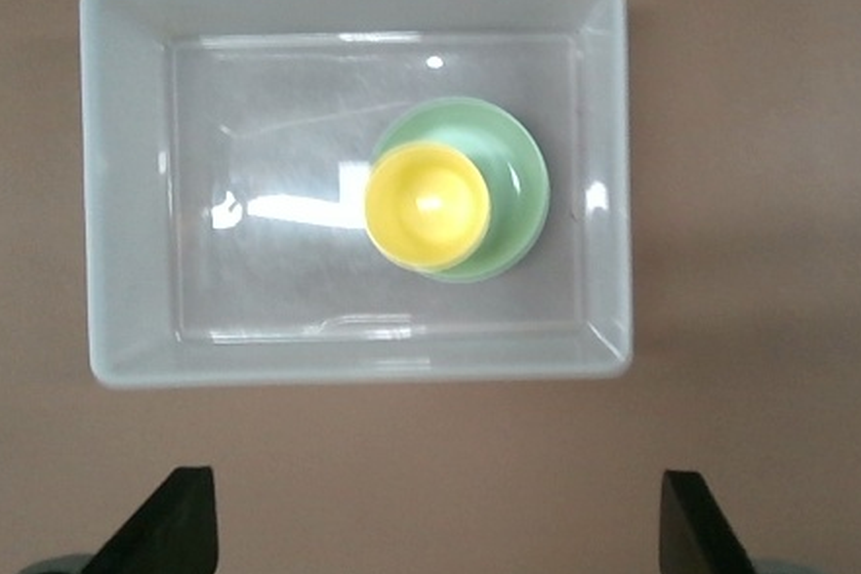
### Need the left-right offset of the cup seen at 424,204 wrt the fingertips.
Left 1.1 inches.

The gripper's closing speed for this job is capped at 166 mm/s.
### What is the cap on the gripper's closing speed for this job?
The closing speed is capped at 166 mm/s.

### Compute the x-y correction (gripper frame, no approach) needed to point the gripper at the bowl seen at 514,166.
Right 1.1 inches, up 2.9 inches.

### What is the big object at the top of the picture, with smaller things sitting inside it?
It is a clear, rectangular plastic bin.

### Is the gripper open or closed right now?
It's open.

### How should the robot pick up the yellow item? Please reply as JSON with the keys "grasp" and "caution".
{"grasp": "pinch the rim gently from above", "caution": "avoid knocking the green dish next to it"}

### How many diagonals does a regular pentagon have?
Five diagonals

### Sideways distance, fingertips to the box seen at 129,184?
Left 8.7 inches.

